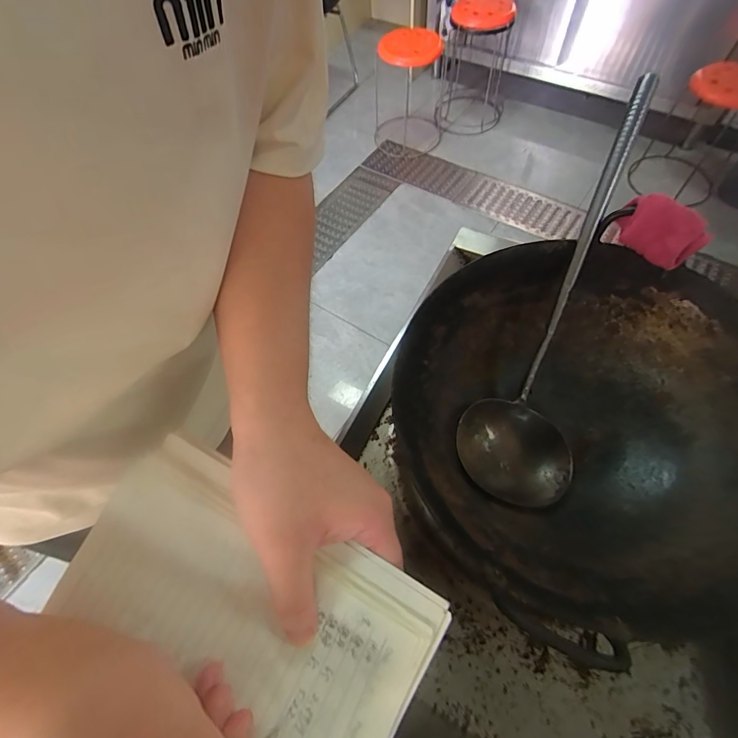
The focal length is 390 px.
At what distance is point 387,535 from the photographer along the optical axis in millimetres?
221

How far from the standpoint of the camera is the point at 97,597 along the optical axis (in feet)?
0.739

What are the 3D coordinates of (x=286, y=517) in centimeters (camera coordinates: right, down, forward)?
(-4.2, 7.6, 20.1)

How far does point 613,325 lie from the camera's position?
49.9cm

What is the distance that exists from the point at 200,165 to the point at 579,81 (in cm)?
257.4

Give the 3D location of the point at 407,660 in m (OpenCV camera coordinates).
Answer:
(0.020, 0.150, 0.202)

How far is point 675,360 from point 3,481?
0.665 m

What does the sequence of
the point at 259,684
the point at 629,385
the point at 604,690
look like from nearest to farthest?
the point at 259,684, the point at 604,690, the point at 629,385

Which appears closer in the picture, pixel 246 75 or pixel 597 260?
pixel 246 75

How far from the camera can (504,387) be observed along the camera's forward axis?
0.505m

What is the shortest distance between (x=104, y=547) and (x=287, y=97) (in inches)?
12.00

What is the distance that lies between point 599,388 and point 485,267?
0.716 ft

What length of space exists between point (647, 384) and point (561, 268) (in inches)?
7.33

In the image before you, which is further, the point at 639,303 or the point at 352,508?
the point at 639,303

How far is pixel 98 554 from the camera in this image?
232 millimetres

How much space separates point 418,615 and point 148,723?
0.414ft

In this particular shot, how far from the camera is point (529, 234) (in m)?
1.702

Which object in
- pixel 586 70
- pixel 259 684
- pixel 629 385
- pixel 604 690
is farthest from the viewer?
pixel 586 70

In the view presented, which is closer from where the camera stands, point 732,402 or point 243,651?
point 243,651

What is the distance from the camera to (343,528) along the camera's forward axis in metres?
0.214

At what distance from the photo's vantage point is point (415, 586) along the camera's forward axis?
212 millimetres

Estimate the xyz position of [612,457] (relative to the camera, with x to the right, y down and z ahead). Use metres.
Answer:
(0.291, 0.106, 0.468)

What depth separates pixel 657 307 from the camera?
1.548 ft
